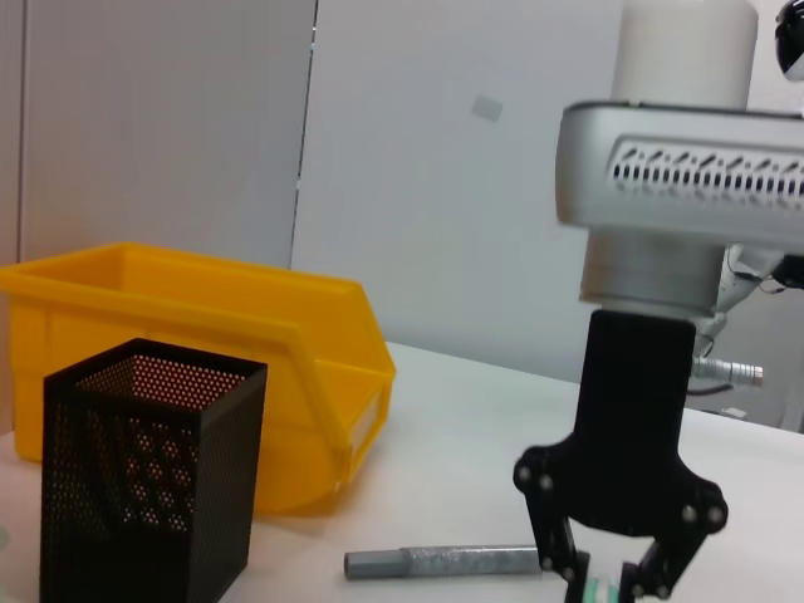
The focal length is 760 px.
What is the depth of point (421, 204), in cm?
84.0
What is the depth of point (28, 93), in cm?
47.7
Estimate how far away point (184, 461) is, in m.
0.318
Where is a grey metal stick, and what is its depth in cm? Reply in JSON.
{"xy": [415, 562], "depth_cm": 41.0}
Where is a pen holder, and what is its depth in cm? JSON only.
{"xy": [155, 423], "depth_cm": 31.7}
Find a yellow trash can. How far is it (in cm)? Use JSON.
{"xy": [84, 302], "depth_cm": 43.4}
